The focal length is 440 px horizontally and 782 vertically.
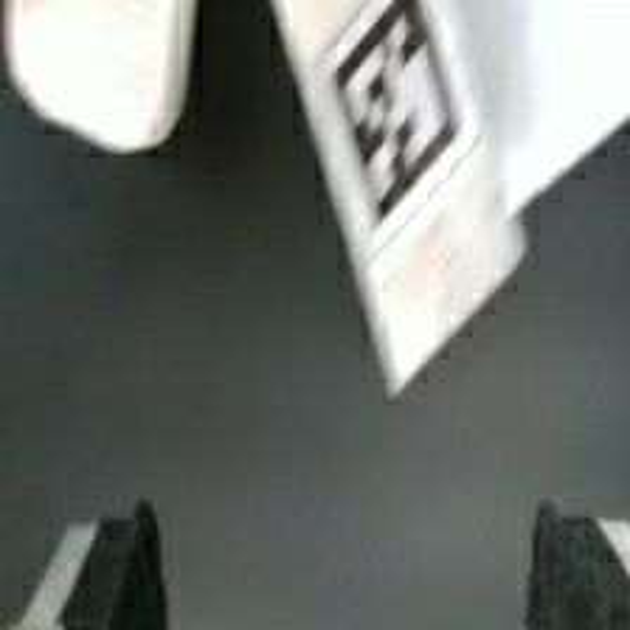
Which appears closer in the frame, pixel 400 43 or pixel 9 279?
pixel 400 43

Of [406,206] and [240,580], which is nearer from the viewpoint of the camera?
[406,206]

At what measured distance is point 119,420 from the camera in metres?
0.129

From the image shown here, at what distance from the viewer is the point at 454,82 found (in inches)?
3.53

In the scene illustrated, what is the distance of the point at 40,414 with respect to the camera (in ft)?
0.422

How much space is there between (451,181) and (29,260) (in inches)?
4.41

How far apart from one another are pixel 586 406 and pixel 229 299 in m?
0.106

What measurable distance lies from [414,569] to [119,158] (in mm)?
109

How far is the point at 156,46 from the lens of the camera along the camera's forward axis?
0.097m

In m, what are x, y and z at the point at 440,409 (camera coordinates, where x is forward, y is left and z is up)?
(0.131, -0.036, -0.016)

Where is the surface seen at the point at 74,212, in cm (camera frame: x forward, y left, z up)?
(12.2, 6.7, 1.5)

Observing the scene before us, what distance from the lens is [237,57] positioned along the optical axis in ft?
0.385

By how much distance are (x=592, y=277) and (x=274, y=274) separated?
0.090 meters

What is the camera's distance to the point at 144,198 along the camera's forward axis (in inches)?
4.80

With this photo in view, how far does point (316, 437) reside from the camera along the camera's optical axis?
131mm

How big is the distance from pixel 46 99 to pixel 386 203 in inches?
3.00

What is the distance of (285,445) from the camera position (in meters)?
0.131

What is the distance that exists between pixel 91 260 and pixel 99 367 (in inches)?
0.68

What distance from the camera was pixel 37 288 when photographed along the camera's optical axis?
124mm

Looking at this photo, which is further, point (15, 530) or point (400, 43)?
point (15, 530)

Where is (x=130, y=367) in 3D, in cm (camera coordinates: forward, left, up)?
(12.8, 5.4, -0.9)
